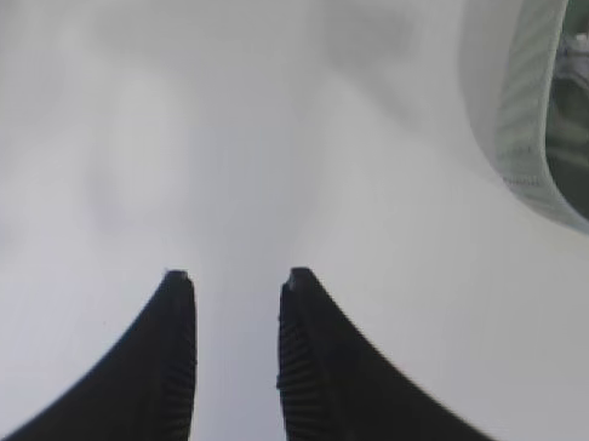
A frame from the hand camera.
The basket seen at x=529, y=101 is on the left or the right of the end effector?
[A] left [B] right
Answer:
B
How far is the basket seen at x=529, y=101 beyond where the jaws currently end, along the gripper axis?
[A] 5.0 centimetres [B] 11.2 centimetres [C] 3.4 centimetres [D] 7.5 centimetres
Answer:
B
